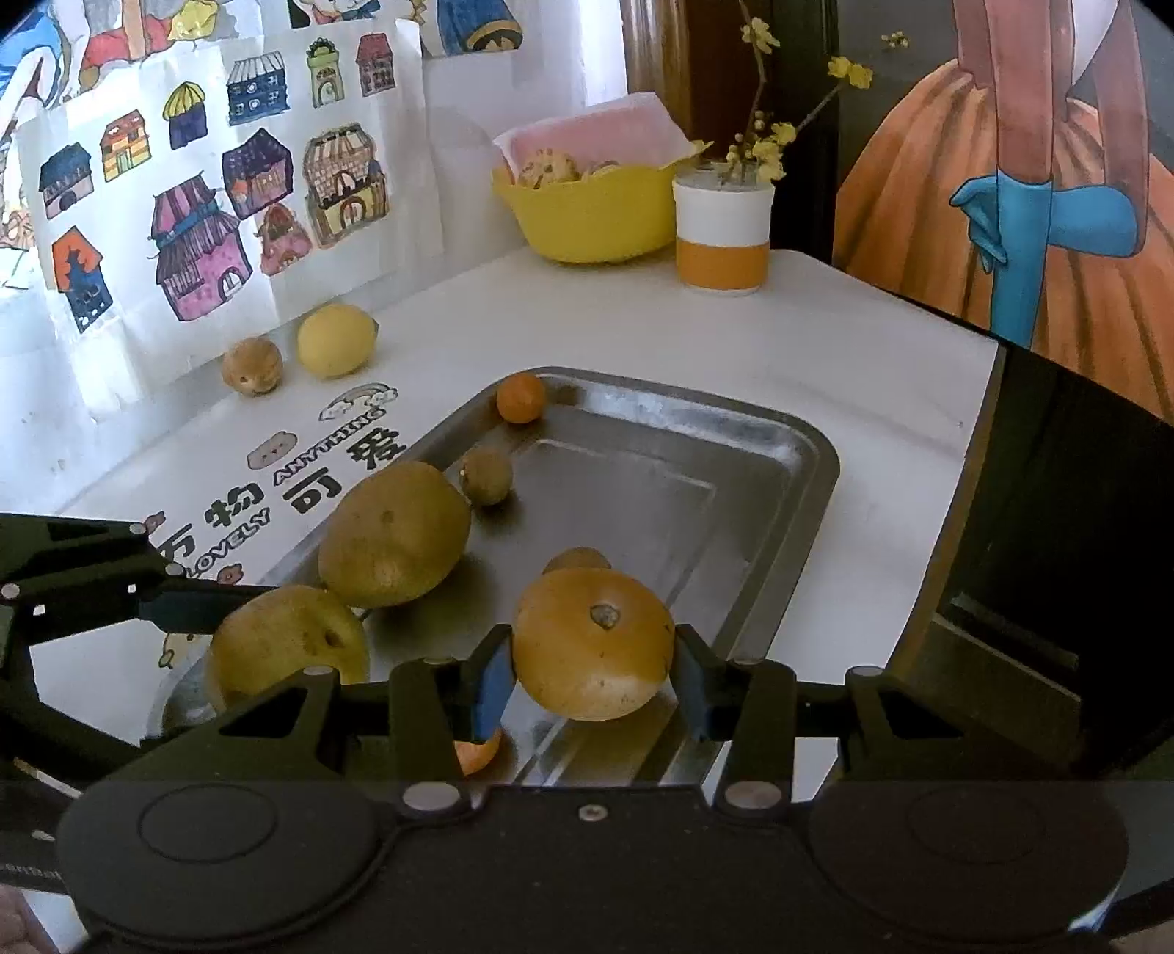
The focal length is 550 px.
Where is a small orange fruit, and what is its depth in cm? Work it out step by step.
Position in the image: (523, 392)
Edge pixels: (521, 373), (521, 424)
Apparent size = 424 - 373 = 51 px
Physical size ≈ 2.9 cm
Depth = focal length × physical size / apparent size = 550 × 2.9 / 51 = 31.3 cm
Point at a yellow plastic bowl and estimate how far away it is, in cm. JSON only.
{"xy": [617, 213], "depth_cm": 42.0}
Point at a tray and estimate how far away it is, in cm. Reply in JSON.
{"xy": [703, 494], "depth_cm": 25.1}
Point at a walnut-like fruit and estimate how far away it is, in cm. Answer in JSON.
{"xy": [250, 365], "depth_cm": 35.1}
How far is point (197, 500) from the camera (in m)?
0.289
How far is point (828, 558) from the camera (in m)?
0.220
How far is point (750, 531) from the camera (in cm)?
23.0
